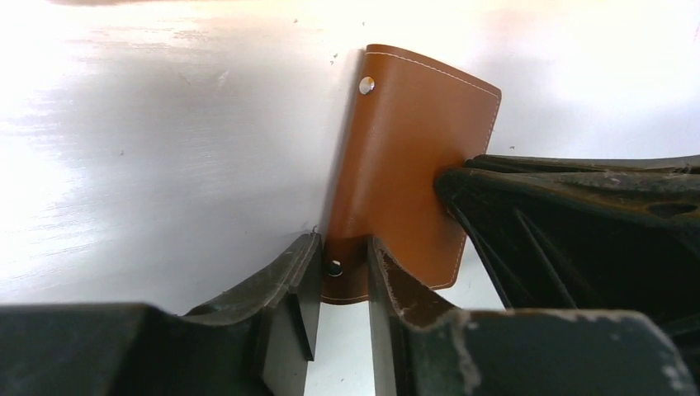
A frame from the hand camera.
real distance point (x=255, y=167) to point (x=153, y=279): 5.2 cm.
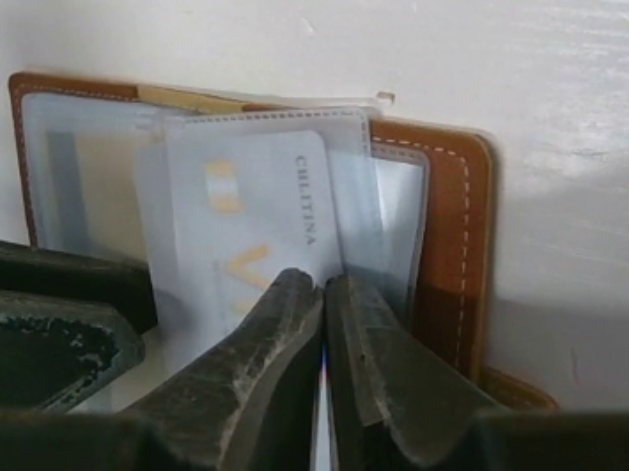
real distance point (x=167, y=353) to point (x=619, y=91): 12.7 cm.
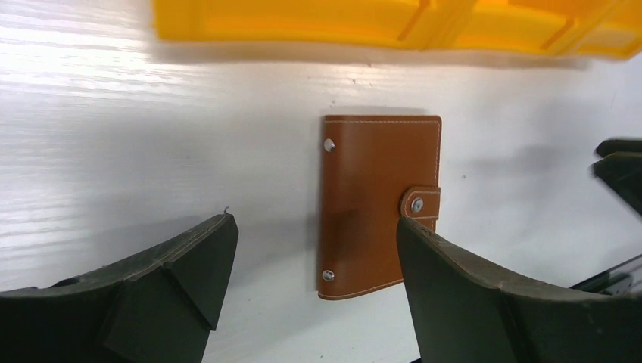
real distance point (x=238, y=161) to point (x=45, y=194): 7.5 cm.
